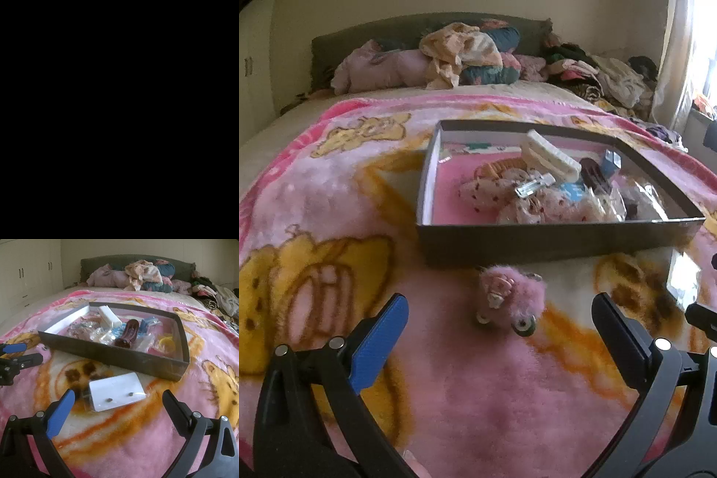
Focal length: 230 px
As the crow flies, the pink cartoon blanket at 315,205 to the dark shallow box at 536,247 is 22.9 cm.
From the lens, the fluffy pink hair accessory at 509,297 is about 11.1 cm away.
Along the camera's viewing axis, the dark shallow box at 536,247 is 14.7 cm out.
Relative to the camera, the point at 433,333 sits at a depth of 12.3 cm.
The direct distance between the fluffy pink hair accessory at 509,297 and the point at 473,113 works out to 43.9 cm.
From the lens, the pink cartoon blanket at 315,205 is about 20.1 cm away.
The camera is separated from the point at 334,86 by 99.1 cm.
The z-distance from the camera to the point at 392,341 is 9.1 cm.
